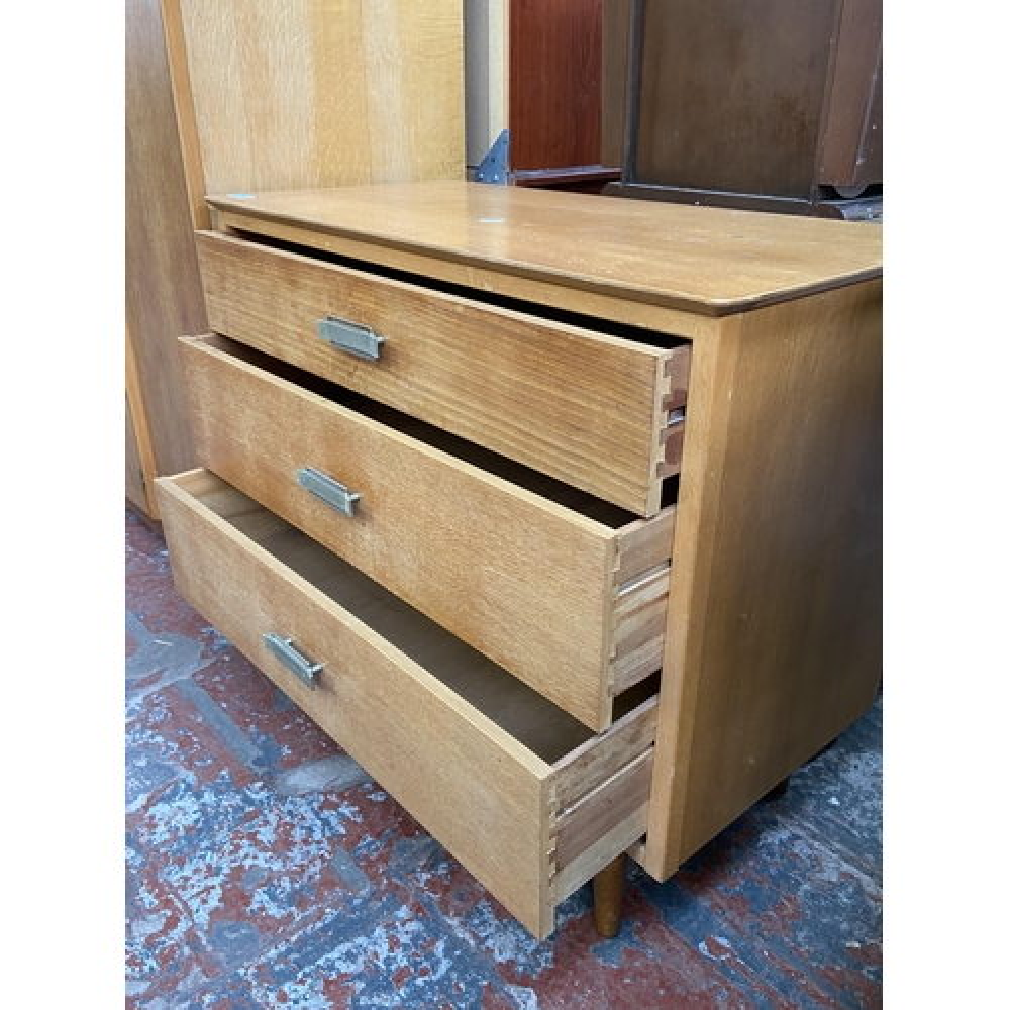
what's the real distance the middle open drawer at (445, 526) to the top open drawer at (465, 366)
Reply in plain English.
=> About 0.17 m, straight-line.
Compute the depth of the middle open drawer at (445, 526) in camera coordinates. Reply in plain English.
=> Somewhere near 1.41 m.
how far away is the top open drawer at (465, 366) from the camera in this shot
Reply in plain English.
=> The depth is 1.37 m.
